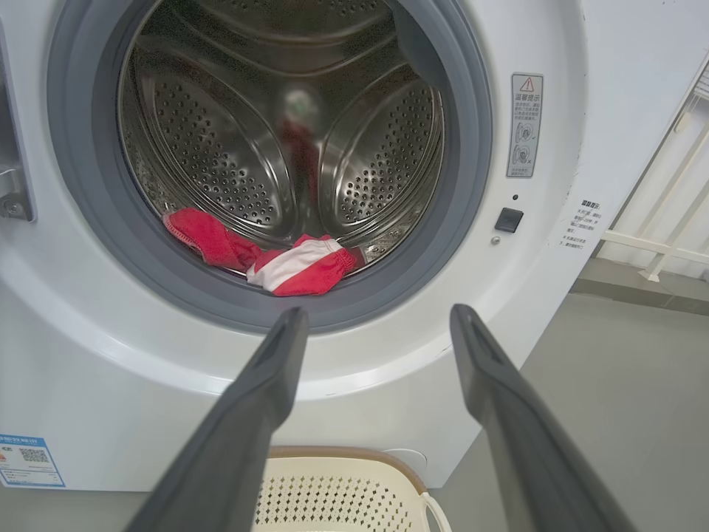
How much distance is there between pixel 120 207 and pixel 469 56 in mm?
290

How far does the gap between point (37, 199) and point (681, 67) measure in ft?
1.570

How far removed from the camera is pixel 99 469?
1.359 ft

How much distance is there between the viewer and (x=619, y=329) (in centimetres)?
125.2

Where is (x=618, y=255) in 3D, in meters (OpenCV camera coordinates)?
(1.065, -0.045, 1.367)

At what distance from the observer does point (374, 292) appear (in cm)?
36.8

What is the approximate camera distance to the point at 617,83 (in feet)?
0.806

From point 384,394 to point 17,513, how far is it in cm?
44.4

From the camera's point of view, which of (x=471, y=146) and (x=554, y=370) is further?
(x=554, y=370)

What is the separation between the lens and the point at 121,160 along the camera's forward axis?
0.297m

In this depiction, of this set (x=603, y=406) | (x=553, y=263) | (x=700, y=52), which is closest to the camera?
(x=700, y=52)

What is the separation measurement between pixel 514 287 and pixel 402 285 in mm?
109

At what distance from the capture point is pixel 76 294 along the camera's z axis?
1.045ft

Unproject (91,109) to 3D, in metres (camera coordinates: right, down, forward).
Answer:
(-0.179, -0.107, 0.254)

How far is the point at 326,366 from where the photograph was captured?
0.405m

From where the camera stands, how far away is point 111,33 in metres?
0.236

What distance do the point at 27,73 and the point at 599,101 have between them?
0.391 meters

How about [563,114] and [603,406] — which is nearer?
[563,114]

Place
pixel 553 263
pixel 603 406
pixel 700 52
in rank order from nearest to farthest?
1. pixel 700 52
2. pixel 553 263
3. pixel 603 406

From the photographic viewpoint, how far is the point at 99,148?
27.0cm

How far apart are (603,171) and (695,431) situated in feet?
3.744

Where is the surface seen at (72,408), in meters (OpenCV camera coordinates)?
(-0.282, 0.143, 0.360)

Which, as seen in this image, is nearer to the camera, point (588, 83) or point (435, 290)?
point (588, 83)
